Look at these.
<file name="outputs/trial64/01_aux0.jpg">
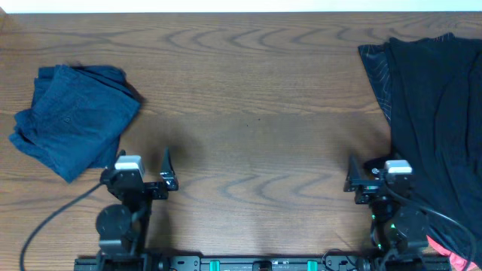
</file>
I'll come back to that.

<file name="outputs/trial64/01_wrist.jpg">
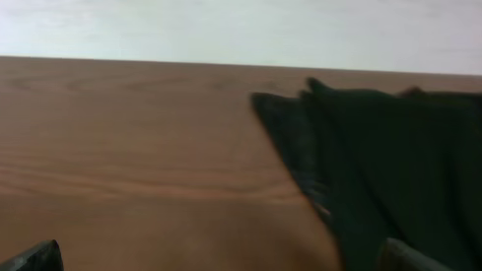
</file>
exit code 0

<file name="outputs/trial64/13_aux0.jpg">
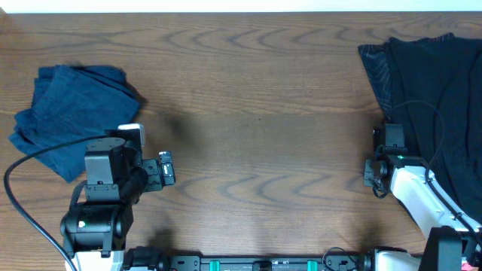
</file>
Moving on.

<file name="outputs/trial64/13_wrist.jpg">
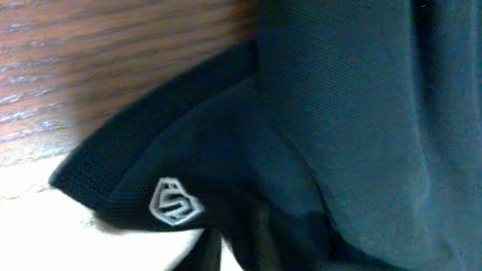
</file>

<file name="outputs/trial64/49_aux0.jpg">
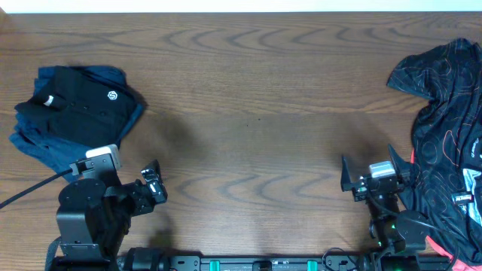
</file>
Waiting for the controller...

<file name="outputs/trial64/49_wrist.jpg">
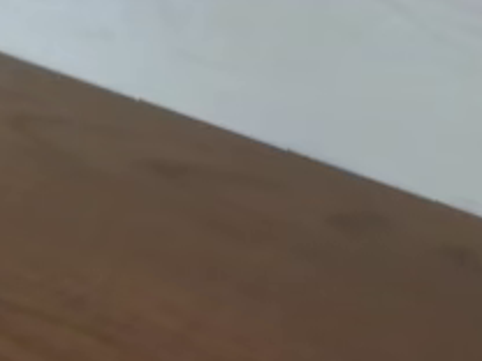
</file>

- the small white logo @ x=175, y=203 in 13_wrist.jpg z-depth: 9.6 centimetres
